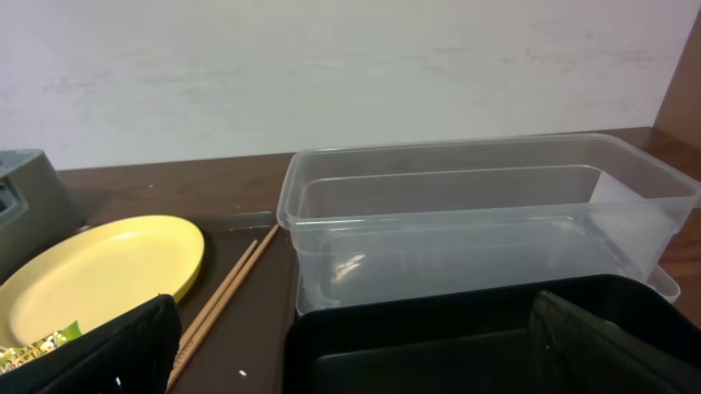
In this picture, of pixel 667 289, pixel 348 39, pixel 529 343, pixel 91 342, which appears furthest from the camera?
pixel 348 39

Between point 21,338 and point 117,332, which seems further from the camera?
point 21,338

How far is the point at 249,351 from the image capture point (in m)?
0.277

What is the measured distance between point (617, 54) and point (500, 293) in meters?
0.504

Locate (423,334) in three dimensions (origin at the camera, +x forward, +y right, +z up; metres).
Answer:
(0.265, 0.057, -0.104)

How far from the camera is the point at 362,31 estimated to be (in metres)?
0.513

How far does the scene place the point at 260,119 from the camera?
0.576m

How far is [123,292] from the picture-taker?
1.136 ft

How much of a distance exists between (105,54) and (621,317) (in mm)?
687

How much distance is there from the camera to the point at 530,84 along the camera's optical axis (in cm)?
56.0

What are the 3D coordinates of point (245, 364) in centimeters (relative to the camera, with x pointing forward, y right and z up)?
(26.7, -7.6, -12.8)

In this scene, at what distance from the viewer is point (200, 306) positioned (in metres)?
0.318

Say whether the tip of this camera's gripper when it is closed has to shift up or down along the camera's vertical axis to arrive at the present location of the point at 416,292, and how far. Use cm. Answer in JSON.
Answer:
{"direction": "down", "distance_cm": 4.7}

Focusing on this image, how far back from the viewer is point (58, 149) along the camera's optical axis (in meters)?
0.591

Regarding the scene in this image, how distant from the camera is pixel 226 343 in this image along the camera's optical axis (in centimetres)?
28.5

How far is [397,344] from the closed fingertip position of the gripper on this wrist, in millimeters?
192

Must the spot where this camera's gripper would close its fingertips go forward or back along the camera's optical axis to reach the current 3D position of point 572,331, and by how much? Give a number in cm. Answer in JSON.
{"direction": "back", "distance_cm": 2.0}

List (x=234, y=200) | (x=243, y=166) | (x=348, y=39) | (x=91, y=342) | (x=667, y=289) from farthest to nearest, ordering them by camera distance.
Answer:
(x=243, y=166)
(x=348, y=39)
(x=234, y=200)
(x=667, y=289)
(x=91, y=342)

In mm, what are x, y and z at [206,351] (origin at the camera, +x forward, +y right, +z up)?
(278, -111, -123)

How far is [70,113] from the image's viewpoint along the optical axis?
1.838 feet

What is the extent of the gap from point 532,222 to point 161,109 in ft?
1.808

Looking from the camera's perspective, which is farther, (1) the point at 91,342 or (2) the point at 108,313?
(2) the point at 108,313

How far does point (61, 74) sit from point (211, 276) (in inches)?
17.09

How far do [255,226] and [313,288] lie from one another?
15.5 centimetres

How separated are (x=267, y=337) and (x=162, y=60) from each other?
1.471 feet

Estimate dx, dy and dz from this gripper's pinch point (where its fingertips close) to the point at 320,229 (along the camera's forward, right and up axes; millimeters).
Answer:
(160, -19, 11)

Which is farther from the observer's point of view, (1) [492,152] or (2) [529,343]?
(1) [492,152]
